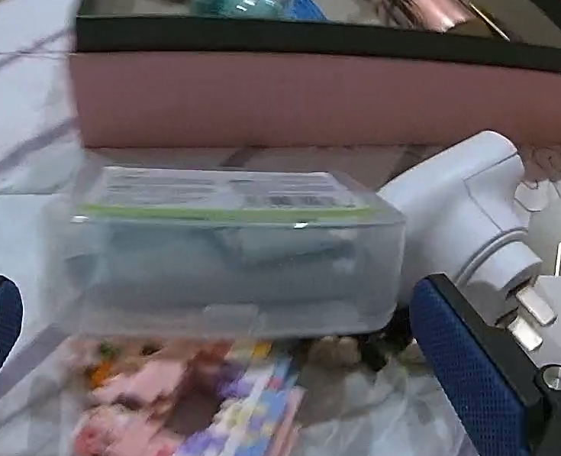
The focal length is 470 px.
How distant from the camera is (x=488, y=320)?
13.1 centimetres

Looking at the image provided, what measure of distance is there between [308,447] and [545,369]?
0.238 ft

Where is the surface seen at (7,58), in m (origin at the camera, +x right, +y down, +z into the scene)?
(-0.139, -0.083, 0.200)

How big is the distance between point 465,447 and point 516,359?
7.1 cm

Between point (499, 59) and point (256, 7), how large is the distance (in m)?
0.108

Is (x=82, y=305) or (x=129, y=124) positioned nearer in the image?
(x=82, y=305)

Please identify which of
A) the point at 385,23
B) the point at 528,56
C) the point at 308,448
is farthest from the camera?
the point at 385,23

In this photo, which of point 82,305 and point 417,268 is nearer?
point 82,305

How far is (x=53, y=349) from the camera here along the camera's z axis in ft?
0.413

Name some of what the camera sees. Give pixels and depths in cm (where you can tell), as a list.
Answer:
- white plug adapter (468, 205): 13.2 cm
- pink box (338, 106): 18.4 cm
- clear plastic case (224, 251)
- pastel block model (193, 427): 10.7 cm

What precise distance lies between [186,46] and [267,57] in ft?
0.096

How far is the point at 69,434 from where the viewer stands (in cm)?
11.3

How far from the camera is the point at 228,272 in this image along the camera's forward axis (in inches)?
4.19

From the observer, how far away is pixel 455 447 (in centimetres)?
13.1

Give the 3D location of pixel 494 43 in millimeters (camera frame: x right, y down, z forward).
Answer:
(94, -72, 174)

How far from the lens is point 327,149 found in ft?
0.657

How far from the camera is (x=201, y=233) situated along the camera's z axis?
10.2cm

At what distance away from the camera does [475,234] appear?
12.7 centimetres
